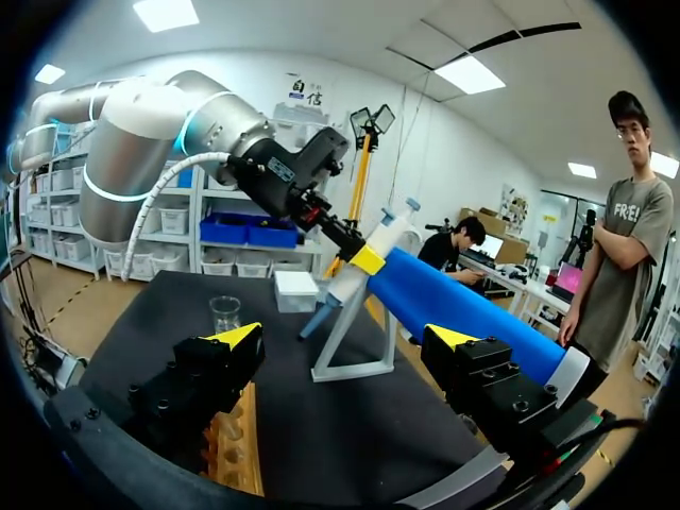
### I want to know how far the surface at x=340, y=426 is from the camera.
1 ft

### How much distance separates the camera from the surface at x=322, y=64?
6 ft

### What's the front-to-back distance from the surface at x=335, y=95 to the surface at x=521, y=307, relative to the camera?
2 ft

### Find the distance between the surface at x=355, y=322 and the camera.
2 ft

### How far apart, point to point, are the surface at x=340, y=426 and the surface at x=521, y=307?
12 ft

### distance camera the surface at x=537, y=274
11 ft

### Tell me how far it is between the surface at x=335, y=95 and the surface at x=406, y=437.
9 ft

